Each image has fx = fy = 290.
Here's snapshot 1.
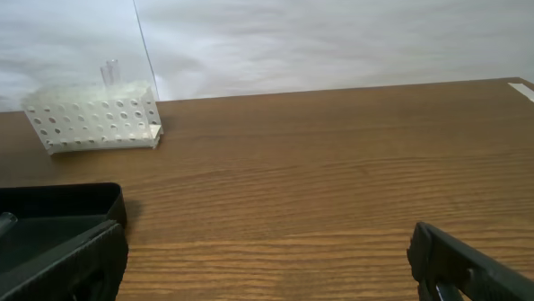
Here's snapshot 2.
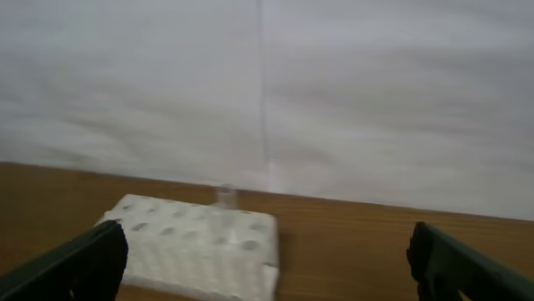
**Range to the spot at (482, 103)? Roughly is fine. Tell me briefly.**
Approximately 0.33 metres.

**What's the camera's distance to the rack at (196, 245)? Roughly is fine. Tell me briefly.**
Approximately 0.28 metres.

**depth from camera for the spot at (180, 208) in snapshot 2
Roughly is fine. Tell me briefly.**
0.32 metres.

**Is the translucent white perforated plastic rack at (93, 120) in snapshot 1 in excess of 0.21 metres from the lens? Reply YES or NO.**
YES

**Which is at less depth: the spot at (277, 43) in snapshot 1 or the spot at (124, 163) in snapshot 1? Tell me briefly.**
It's the spot at (124, 163) in snapshot 1.

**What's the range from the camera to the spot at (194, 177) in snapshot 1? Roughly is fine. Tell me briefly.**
About 0.41 metres from the camera.

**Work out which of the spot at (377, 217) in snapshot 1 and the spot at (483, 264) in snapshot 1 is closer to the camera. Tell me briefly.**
The spot at (483, 264) in snapshot 1, it seems.

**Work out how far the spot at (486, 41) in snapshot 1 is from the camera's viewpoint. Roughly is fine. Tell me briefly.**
0.60 metres.

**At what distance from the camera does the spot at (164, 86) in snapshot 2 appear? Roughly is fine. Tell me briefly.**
0.41 metres, roughly.

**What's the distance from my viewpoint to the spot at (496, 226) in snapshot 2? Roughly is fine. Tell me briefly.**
The depth is 0.39 metres.

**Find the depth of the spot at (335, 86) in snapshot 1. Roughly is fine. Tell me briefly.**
0.63 metres or so.

